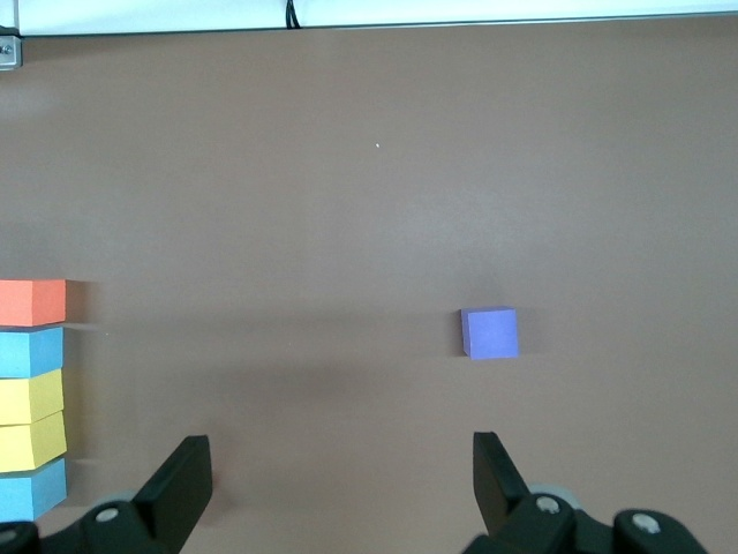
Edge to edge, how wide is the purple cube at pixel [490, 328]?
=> It's about 64 millimetres across.
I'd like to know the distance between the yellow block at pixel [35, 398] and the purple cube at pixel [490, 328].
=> It's about 612 millimetres.
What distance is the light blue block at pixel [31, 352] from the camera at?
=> Around 592 millimetres.
